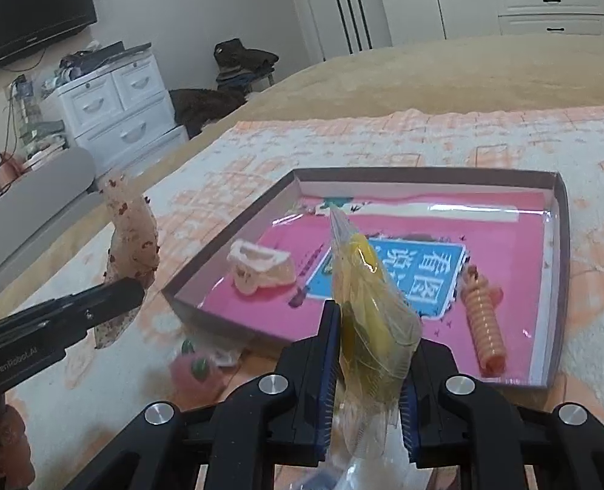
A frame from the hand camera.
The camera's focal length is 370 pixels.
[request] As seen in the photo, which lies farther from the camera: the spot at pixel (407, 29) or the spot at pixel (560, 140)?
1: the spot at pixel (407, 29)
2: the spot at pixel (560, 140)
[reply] 1
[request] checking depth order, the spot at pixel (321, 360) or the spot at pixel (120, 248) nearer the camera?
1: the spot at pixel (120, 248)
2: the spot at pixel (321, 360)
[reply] 2
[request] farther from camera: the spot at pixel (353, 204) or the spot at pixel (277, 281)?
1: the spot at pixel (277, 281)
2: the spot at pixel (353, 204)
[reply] 2
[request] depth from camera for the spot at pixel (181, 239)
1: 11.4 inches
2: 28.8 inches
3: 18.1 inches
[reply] 3
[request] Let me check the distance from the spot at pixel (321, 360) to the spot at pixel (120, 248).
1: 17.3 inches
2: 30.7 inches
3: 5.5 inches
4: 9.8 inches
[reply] 3
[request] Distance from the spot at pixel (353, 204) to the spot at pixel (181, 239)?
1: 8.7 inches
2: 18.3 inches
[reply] 1
